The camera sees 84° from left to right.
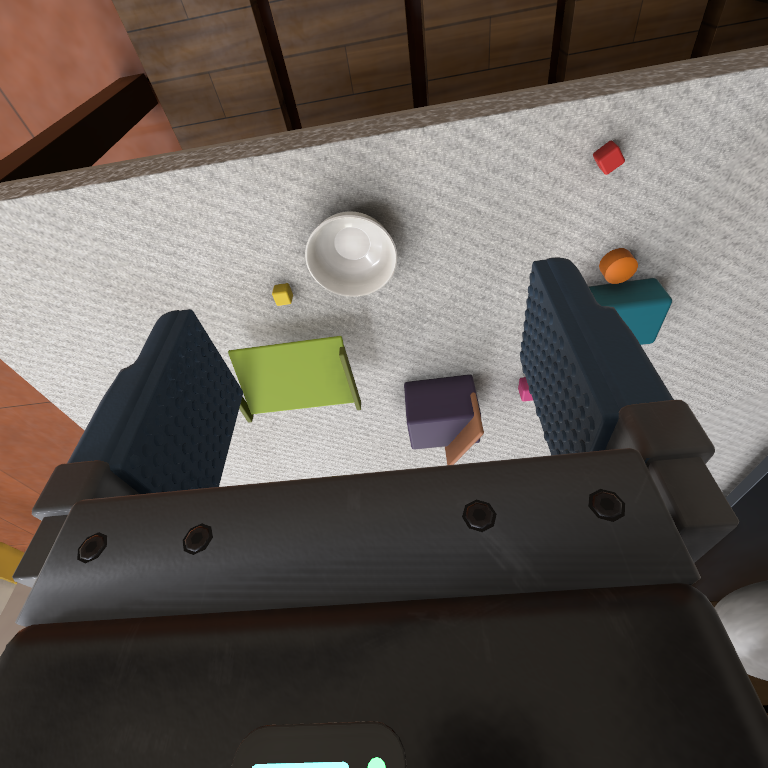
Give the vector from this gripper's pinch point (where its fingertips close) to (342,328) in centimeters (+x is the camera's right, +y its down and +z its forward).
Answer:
(-6.4, -7.7, 57.3)

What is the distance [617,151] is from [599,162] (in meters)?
0.02

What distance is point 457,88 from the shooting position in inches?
42.24

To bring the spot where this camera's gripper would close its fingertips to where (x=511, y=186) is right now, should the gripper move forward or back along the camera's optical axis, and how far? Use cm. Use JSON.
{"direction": "forward", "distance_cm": 40.4}

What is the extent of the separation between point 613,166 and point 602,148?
0.082ft

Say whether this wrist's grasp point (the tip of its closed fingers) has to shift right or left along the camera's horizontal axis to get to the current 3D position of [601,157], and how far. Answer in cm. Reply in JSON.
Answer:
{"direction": "right", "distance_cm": 25.7}

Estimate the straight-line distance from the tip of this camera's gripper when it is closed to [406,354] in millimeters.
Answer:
624

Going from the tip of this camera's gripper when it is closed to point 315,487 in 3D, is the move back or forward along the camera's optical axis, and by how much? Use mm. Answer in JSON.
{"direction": "back", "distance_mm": 62}

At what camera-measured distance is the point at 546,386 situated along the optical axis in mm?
111

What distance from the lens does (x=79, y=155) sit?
2.781 ft

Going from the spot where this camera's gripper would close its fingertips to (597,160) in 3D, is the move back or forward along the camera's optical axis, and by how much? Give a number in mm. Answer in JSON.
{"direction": "forward", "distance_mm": 365}

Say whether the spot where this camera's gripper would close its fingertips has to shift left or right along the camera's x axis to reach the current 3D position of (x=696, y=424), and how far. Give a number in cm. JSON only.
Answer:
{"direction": "right", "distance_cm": 5.8}

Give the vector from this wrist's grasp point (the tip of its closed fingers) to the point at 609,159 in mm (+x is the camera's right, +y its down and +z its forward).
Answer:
(266, -244, 359)

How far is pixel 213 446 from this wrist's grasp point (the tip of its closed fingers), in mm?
56

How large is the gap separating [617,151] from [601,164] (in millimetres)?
19

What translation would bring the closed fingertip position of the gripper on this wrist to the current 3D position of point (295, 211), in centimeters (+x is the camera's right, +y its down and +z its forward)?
(-11.0, -20.9, 42.1)

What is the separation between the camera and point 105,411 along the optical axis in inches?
3.82

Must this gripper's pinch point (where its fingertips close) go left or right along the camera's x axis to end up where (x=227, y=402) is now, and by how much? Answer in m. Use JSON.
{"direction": "left", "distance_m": 0.045}

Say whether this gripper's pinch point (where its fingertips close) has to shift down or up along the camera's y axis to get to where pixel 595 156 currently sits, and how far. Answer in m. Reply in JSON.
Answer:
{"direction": "up", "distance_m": 0.253}

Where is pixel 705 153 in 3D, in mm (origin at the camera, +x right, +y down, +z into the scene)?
(387, -277, 510)
